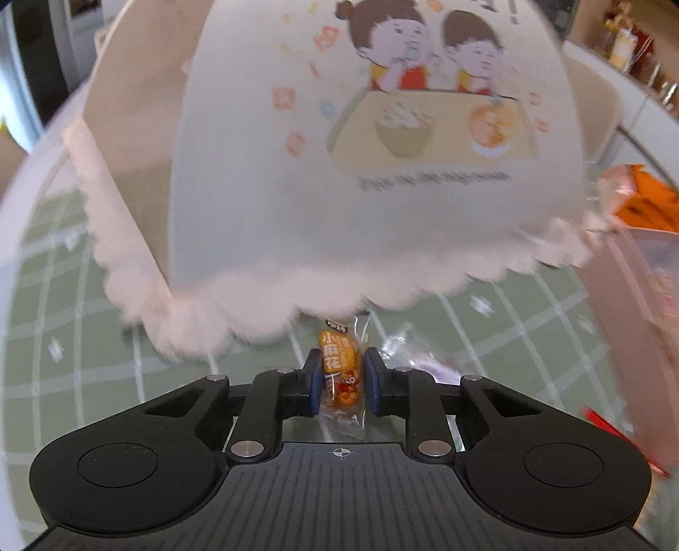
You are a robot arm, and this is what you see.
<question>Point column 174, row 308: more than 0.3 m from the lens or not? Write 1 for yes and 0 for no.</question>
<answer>0</answer>
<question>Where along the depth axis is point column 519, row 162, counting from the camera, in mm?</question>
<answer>199 mm from the camera.</answer>
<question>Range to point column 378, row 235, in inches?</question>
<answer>Around 7.5 in.</answer>
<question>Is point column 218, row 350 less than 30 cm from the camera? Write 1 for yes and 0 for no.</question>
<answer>1</answer>
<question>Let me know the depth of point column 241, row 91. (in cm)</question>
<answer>Approximately 13.6 cm.</answer>
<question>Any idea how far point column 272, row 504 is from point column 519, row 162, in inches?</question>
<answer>Around 9.7 in.</answer>
